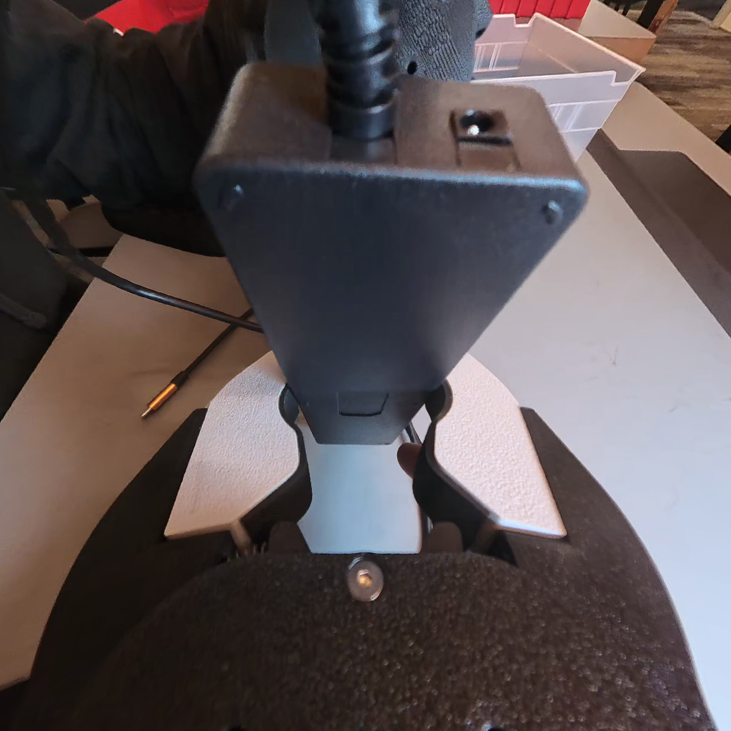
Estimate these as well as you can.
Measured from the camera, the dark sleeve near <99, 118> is 23.2 centimetres away.
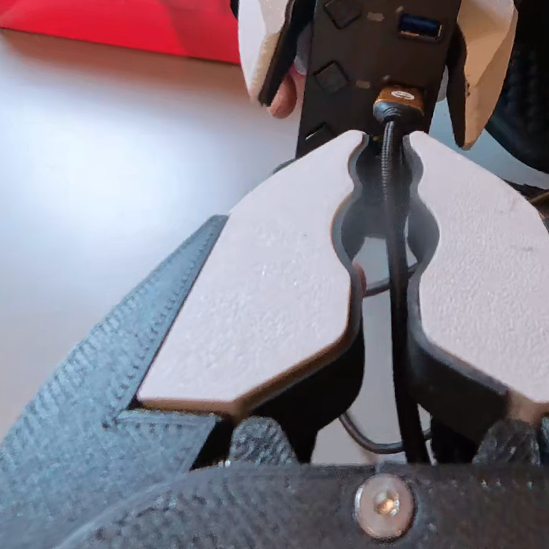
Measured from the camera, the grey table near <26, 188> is 36.4 centimetres away.
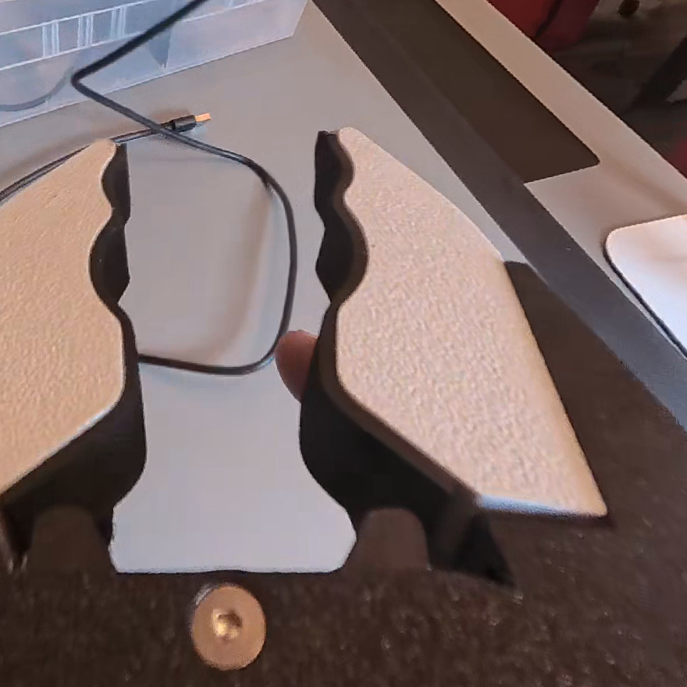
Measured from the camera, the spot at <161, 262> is 34.7 centimetres away.
